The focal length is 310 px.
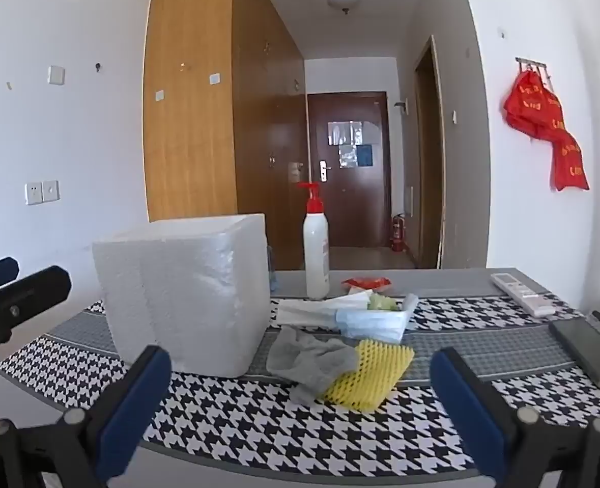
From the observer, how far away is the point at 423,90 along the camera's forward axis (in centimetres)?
250.2

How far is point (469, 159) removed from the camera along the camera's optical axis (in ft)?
4.92

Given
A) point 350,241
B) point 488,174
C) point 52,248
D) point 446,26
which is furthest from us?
point 350,241

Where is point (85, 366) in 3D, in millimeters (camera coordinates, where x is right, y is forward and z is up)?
(-292, 326, -161)

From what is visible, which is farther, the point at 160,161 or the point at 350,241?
the point at 350,241

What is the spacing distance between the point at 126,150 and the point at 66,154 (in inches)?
17.46

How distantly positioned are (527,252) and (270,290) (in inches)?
54.51

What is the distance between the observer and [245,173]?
5.645 feet

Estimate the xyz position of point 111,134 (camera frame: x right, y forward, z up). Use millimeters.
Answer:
(-982, 1349, 587)

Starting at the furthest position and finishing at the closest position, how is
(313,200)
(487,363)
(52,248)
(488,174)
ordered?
(488,174) > (52,248) > (313,200) > (487,363)

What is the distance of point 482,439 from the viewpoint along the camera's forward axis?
0.06m

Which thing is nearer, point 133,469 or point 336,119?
point 133,469

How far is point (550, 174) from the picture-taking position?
116.3 centimetres

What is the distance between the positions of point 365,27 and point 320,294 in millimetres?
3255

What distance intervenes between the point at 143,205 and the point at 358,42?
9.846ft

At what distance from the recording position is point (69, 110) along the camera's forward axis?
103.5 centimetres

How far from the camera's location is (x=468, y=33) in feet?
3.88

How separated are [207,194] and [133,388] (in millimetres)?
1644

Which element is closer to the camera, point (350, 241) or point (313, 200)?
point (313, 200)

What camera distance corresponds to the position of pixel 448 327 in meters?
0.40

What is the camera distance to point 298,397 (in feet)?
0.91

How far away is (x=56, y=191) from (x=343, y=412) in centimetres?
138.5

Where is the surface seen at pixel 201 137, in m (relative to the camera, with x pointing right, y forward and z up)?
(-0.527, 1.559, 0.579)
